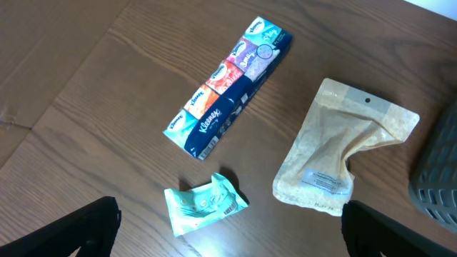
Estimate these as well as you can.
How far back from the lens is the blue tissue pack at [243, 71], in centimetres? 38.4 centimetres
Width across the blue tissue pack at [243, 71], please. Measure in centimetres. 7.9 centimetres
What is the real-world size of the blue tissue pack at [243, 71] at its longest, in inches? 10.4 inches
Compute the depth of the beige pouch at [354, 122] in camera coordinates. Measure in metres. 0.368 metres
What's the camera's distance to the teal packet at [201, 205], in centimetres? 37.7 centimetres
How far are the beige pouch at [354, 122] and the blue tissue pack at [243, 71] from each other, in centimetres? 19.5 centimetres
